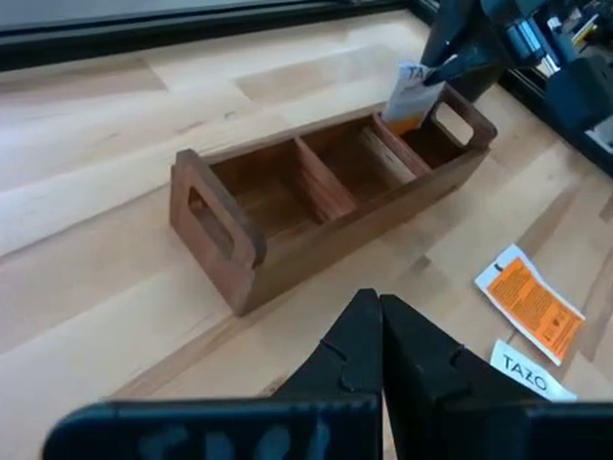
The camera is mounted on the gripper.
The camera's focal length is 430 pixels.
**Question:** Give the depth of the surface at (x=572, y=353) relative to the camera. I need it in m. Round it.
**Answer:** 0.30

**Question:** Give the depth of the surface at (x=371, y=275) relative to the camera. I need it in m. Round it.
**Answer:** 0.29

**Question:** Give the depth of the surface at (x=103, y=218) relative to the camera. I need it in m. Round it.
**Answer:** 0.26

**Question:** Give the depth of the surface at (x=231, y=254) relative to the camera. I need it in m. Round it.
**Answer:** 0.23

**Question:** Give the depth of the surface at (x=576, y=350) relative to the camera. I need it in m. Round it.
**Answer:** 0.30

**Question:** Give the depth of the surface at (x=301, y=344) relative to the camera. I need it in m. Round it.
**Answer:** 0.25

